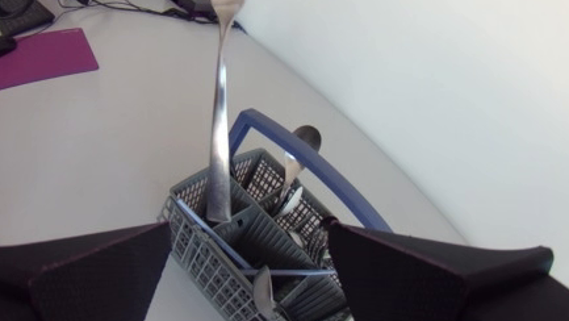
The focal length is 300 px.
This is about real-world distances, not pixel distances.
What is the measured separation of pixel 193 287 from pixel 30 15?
0.884 meters

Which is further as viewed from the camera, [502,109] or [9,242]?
[502,109]

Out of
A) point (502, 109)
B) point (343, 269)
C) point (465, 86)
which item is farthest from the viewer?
point (465, 86)

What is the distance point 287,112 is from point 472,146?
46.7cm

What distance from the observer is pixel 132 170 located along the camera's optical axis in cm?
42.2

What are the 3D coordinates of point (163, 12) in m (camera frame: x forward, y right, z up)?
(0.876, -0.406, 0.511)

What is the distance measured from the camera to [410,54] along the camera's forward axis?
666 millimetres

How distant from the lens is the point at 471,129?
611mm

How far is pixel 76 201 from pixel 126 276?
0.367 m

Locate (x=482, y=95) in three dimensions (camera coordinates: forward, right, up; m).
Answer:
(0.570, 0.464, 0.144)

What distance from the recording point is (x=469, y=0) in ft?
1.703

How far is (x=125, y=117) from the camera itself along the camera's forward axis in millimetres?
490

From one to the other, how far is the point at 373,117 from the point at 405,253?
767 mm

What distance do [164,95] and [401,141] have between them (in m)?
0.590

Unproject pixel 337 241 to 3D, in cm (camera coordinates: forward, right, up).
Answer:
(10.2, 1.9, -2.8)

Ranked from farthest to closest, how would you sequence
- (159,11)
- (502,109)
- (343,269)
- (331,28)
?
(159,11) > (331,28) > (502,109) > (343,269)

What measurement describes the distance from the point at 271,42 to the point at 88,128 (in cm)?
69.3

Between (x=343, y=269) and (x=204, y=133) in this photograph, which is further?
(x=204, y=133)

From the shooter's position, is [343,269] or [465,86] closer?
[343,269]

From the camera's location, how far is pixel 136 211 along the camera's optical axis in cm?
38.0

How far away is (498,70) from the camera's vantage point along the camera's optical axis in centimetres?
52.7

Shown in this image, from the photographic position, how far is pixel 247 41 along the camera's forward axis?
3.139ft

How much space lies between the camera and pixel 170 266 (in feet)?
1.140
